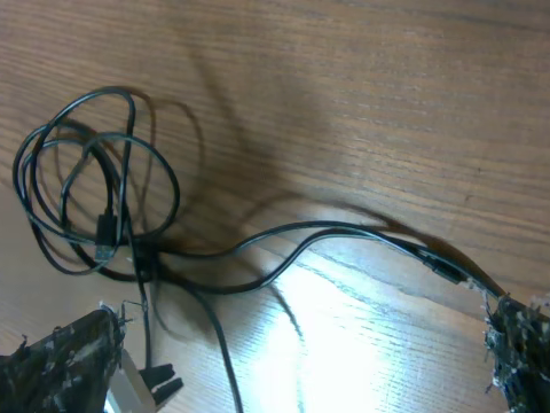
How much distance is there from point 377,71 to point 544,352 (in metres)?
0.205

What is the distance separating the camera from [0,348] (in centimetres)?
43.9

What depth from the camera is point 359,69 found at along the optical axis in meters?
0.239

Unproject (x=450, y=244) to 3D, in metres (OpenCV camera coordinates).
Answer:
(0.115, 0.025, 0.237)

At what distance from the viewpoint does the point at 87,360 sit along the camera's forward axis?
8.9cm

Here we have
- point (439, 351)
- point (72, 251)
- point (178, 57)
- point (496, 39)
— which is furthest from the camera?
point (72, 251)

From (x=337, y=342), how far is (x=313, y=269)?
59mm

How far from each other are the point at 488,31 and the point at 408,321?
19.1cm

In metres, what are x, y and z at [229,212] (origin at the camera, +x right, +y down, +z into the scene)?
(-0.035, 0.005, 0.294)

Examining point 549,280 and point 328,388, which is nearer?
point 549,280

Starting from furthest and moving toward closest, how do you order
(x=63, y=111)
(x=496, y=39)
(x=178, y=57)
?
(x=63, y=111) → (x=178, y=57) → (x=496, y=39)

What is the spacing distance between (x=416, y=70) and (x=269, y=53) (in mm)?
100

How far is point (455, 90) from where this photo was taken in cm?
22.0

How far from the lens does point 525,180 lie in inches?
8.44

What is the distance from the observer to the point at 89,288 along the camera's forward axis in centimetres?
36.7

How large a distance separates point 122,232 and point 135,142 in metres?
0.079

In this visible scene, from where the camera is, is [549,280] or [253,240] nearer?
[549,280]

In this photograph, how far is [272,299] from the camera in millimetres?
294

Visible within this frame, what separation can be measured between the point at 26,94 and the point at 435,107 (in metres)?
0.356

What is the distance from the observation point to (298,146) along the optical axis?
0.866 ft

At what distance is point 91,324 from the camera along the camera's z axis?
0.298 feet

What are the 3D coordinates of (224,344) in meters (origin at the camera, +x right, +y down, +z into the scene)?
(-0.043, 0.118, 0.320)

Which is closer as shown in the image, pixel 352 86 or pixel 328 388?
pixel 352 86
